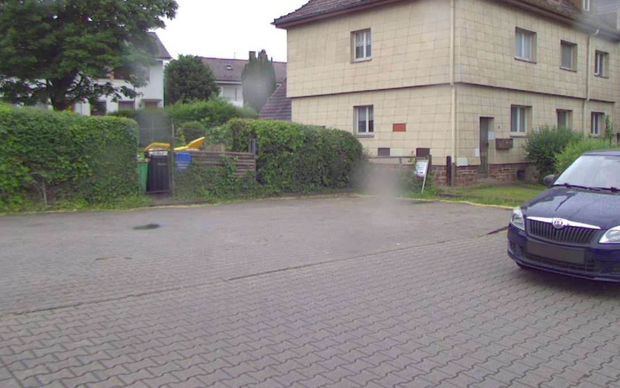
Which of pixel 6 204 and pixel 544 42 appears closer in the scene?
pixel 6 204

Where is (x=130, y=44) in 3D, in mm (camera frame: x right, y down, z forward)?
(-8396, -6725, 26360)

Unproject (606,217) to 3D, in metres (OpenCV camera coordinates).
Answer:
(2.93, 0.23, 5.68)

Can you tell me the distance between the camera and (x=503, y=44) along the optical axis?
754 inches

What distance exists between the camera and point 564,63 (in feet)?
75.0

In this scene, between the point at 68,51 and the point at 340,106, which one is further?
the point at 68,51

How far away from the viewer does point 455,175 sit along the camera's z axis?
17949 millimetres

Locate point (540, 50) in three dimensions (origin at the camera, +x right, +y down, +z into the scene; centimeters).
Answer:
(852, -512, 2094)

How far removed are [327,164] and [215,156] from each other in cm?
414

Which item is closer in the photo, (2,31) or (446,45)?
(446,45)

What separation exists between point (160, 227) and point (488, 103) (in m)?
12.9

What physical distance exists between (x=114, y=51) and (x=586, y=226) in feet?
81.3

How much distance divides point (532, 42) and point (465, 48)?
16.4 ft

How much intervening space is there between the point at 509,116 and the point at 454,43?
394 centimetres

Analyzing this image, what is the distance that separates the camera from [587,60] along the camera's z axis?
23.8m

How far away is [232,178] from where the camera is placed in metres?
15.2

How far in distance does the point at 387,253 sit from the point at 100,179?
25.5ft

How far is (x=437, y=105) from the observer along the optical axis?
18359 millimetres

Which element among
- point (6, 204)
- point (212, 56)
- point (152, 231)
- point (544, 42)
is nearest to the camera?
point (152, 231)

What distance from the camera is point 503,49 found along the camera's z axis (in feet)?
62.7

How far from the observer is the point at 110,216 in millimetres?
11147

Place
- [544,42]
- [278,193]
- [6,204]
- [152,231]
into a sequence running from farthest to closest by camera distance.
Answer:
1. [544,42]
2. [278,193]
3. [6,204]
4. [152,231]

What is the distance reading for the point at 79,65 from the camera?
25594 mm
